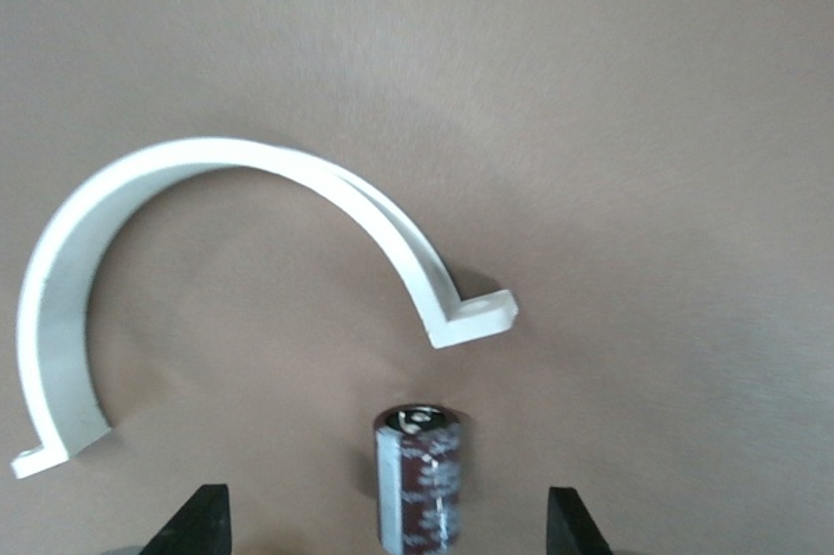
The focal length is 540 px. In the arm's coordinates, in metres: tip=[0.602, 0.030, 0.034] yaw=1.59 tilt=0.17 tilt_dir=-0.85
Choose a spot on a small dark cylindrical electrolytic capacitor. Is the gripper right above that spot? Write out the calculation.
Small dark cylindrical electrolytic capacitor: at (419, 482)
Where the gripper would land: (397, 489)
Gap right in the image ≈ 0.008 m
Gap up in the image ≈ 0.003 m
Image right, in the arm's axes = (cos(yaw), sin(yaw)) = (cos(1.59), sin(1.59)) = (-0.019, 1.000)
Image up, in the arm's axes = (-sin(yaw), cos(yaw)) = (-1.000, -0.019)
Move = gap right × image right + gap up × image up = 0.008 × (-0.019, 1.000) + 0.003 × (-1.000, -0.019) = (-0.003, 0.008) m
Goal = tip + move = (0.602, 0.030) + (-0.003, 0.008) = (0.599, 0.038) m
Length of the move = √((-0.003)² + 0.008²) = 0.009 m
Lined up (within 0.02 m)? 0.009 < 0.02, so yes
